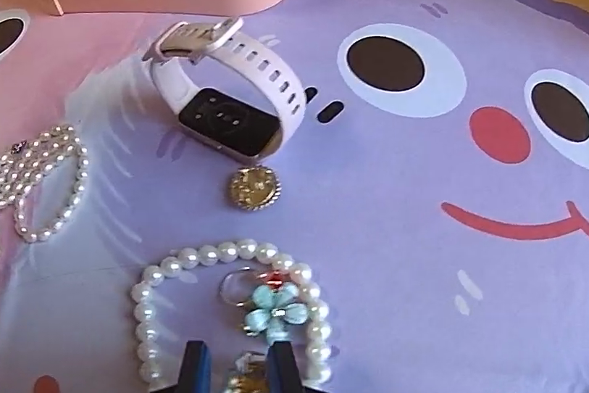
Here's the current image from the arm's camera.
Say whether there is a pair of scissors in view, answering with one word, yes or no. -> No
is the thing at [254, 187] thinner than 10 mm across -> no
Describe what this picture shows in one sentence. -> A dark two-fingered gripper reaches toward a small shiny gold item on a purple cartoon-print surface, among strings of white pearl-like beads, a blue flower ornament, a round gold piece and a watch with a pale strap.
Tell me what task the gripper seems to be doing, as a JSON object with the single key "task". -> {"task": "picking up a piece of jewelry from a cartoon-print surface"}
Please report the distance between the lens and the stiff silicone-strapped watch at [229, 95]. A rough figure will do. -> Estimated at 202 mm.
